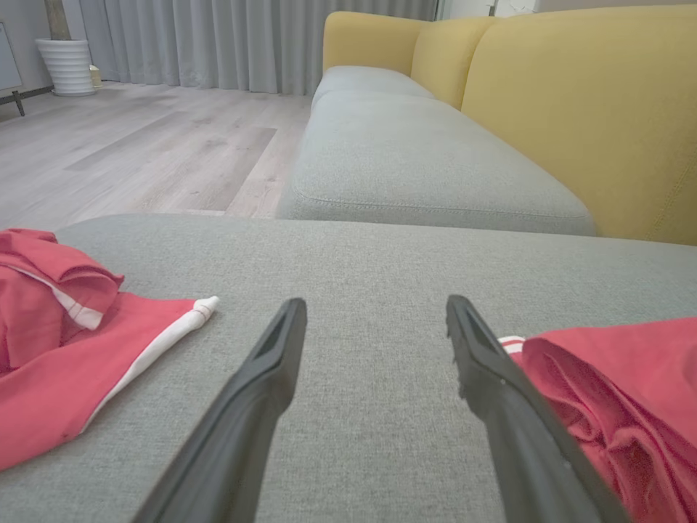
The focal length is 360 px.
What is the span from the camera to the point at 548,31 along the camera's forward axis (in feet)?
2.961

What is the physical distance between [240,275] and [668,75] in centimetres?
72.3

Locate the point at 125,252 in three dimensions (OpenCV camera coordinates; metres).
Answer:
(-0.203, -0.008, 0.336)

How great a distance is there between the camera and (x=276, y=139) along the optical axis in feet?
6.986

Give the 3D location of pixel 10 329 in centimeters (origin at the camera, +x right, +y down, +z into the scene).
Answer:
(-18.1, 3.6, 19.4)

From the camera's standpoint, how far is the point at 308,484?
0.534 feet

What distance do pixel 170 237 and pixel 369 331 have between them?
0.237m

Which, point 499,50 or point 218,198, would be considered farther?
point 218,198

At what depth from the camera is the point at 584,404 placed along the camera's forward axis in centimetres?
13.9

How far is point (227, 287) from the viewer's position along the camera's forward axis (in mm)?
288

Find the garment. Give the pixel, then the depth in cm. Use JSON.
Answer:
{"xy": [693, 407], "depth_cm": 12.7}

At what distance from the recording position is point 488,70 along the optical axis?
4.059 ft

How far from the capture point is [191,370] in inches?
8.48

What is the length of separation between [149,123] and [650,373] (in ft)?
8.471

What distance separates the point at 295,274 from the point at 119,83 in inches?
160.23

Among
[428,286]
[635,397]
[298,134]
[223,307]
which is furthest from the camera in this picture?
[298,134]

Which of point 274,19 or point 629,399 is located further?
point 274,19

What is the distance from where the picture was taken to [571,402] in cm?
14.4
